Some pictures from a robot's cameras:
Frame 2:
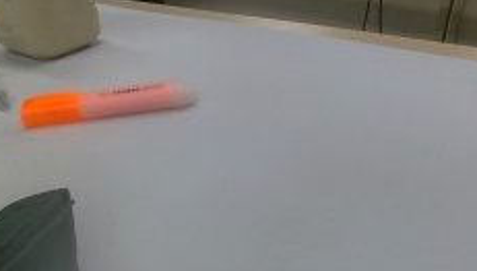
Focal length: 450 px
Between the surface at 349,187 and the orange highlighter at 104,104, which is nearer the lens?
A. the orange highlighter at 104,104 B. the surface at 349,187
B. the surface at 349,187
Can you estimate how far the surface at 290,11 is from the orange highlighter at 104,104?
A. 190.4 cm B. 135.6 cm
B. 135.6 cm
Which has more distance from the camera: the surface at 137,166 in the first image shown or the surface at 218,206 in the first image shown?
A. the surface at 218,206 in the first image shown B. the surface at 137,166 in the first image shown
B. the surface at 137,166 in the first image shown
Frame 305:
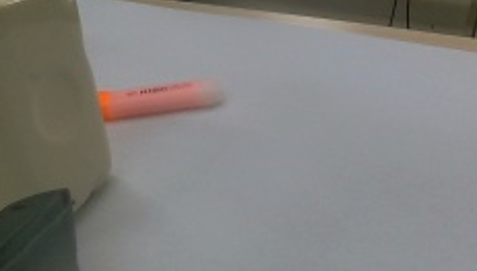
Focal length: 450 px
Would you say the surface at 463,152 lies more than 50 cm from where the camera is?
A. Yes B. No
B. No
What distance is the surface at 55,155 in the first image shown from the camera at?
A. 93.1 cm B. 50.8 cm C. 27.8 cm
C. 27.8 cm
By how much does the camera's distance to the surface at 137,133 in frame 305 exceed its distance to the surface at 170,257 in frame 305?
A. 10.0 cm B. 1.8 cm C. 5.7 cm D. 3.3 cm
A. 10.0 cm
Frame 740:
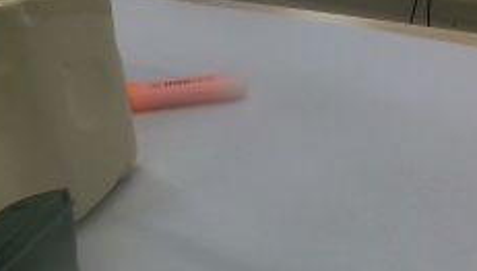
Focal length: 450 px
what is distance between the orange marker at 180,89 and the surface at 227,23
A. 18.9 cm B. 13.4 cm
A. 18.9 cm
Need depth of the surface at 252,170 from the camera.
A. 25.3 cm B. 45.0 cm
A. 25.3 cm
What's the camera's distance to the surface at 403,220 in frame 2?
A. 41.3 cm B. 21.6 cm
B. 21.6 cm
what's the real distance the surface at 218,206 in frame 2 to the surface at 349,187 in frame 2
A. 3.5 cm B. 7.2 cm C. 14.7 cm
B. 7.2 cm
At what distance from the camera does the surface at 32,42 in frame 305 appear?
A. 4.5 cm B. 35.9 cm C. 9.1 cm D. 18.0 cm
D. 18.0 cm
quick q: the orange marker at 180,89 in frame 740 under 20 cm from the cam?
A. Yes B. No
B. No
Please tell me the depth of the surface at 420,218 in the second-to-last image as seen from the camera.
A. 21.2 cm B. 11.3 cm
A. 21.2 cm
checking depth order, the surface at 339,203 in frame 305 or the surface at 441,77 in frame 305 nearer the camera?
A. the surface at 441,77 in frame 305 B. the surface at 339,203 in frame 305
B. the surface at 339,203 in frame 305
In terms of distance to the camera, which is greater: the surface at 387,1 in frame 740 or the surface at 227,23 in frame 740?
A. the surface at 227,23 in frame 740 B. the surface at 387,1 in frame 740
B. the surface at 387,1 in frame 740
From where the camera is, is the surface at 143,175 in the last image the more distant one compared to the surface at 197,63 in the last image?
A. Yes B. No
B. No
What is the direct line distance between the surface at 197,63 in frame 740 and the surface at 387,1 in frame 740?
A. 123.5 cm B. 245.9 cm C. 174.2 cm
A. 123.5 cm
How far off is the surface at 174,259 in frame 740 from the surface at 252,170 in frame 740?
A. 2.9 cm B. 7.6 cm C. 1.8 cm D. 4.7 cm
B. 7.6 cm
